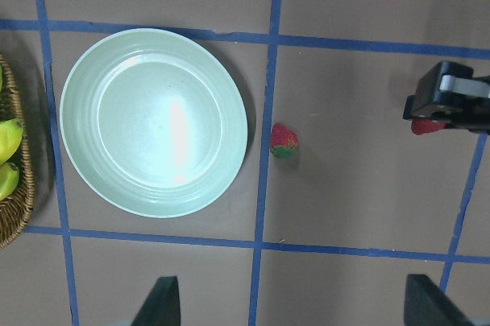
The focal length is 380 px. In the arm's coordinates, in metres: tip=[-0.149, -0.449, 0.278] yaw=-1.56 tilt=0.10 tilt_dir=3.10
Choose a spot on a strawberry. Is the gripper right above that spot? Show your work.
Strawberry: at (284, 138)
Where the gripper would land: (281, 155)
Offset right in the image ≈ 0.003 m
Offset up in the image ≈ 0.018 m
Image right, in the arm's axes = (cos(yaw), sin(yaw)) = (cos(-1.56), sin(-1.56)) = (0.011, -1.000)
Image up, in the arm's axes = (-sin(yaw), cos(yaw)) = (1.000, 0.011)
Move = offset right · image right + offset up · image up = 0.003 · (0.011, -1.000) + 0.018 · (1.000, 0.011) = (0.018, -0.003) m
New position = tip + move = (-0.149, -0.449) + (0.018, -0.003) = (-0.131, -0.452) m
Length of the move = √(0.018² + (-0.003)²) = 0.018 m
Lined up (within 0.02 m)? 0.018 < 0.02, so yes
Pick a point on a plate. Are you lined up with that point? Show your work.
Plate: at (153, 120)
Where the gripper would land: (281, 155)
Offset right in the image ≈ -0.139 m
Offset up in the image ≈ 0.036 m
Image right, in the arm's axes = (cos(yaw), sin(yaw)) = (cos(-1.56), sin(-1.56)) = (0.011, -1.000)
Image up, in the arm's axes = (-sin(yaw), cos(yaw)) = (1.000, 0.011)
Move = offset right · image right + offset up · image up = -0.139 · (0.011, -1.000) + 0.036 · (1.000, 0.011) = (0.034, 0.139) m
New position = tip + move = (-0.149, -0.449) + (0.034, 0.139) = (-0.115, -0.310) m
Length of the move = √(0.034² + 0.139²) = 0.143 m
Lined up (within 0.02 m)? 0.143 ≥ 0.02, so no
